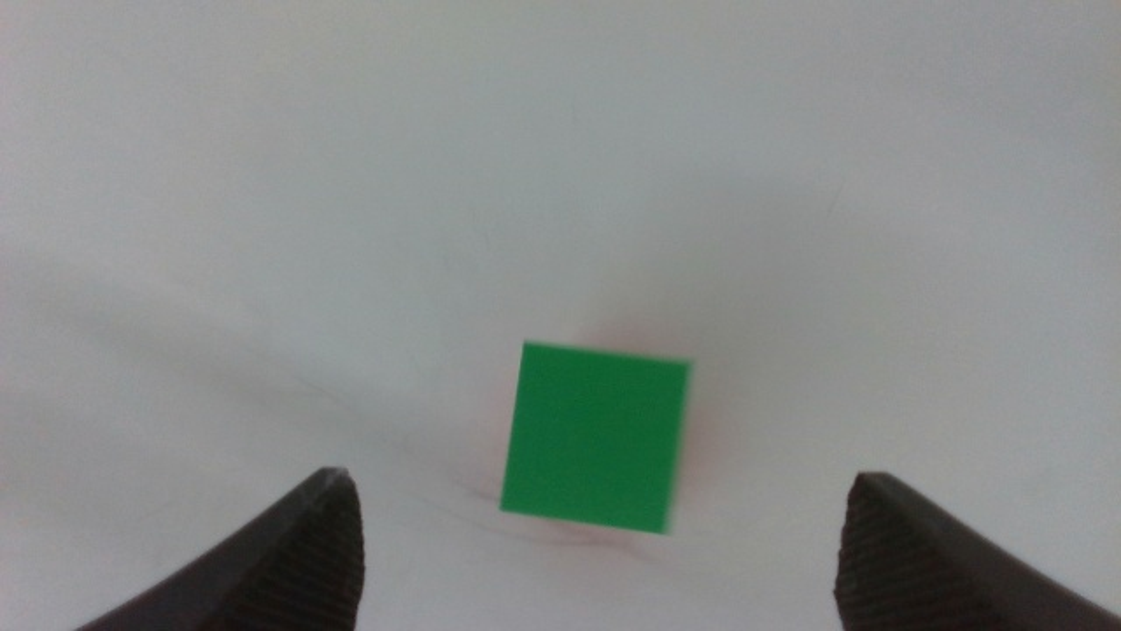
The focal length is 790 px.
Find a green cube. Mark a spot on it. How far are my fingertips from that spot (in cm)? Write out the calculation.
Where the fingertips would meet: pixel (604, 525), depth ≈ 11.9 cm
Green cube: pixel (601, 400), depth ≈ 23.3 cm
Ahead = object depth − fingertip depth = 23.3 − 11.9 = 11.4 cm
Right of the fingertips ≈ 0.6 cm
Down from the fingertips ≈ -0.6 cm
Straight-line distance = √(ahead² + right² + down²) = √(11.4² + 0.6² + (-0.6)²) = 11.4 cm
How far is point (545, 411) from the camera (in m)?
0.234
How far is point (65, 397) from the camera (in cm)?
34.4
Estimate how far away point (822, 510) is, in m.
0.315
